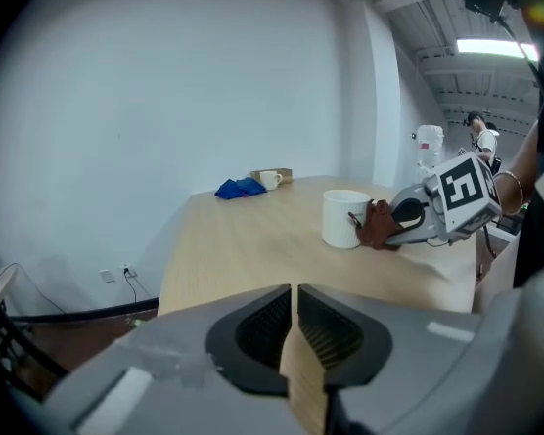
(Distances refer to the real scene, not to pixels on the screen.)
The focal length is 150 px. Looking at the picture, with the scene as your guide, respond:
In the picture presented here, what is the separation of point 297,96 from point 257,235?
3.275 feet

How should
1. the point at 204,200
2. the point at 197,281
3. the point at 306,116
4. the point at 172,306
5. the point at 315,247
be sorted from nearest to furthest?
the point at 172,306, the point at 197,281, the point at 315,247, the point at 204,200, the point at 306,116

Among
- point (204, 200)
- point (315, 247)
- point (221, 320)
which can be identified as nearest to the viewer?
point (221, 320)

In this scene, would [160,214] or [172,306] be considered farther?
[160,214]

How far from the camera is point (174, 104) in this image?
0.58 meters

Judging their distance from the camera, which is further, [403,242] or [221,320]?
[403,242]

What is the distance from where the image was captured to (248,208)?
0.52 m

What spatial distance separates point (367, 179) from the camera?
112.4 centimetres

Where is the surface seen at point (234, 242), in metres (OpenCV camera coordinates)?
(-0.082, 0.056, 0.320)

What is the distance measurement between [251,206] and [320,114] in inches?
36.73

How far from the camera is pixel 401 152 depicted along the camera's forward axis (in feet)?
5.62

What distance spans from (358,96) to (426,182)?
132.5 centimetres

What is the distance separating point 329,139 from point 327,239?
1.07 m

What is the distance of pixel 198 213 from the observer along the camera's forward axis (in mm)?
503

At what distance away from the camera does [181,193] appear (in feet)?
2.52

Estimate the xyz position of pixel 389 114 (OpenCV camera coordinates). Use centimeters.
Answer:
(103.1, -91.4, 89.8)

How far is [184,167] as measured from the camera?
0.73 meters

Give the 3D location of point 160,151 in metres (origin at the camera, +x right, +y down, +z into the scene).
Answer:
(-0.584, -0.333, 0.643)

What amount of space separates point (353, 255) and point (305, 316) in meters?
0.19

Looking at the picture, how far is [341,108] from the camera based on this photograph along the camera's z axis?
0.97 m

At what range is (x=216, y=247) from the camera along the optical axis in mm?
306

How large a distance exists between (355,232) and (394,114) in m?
1.54

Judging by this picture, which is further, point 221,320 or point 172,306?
point 172,306
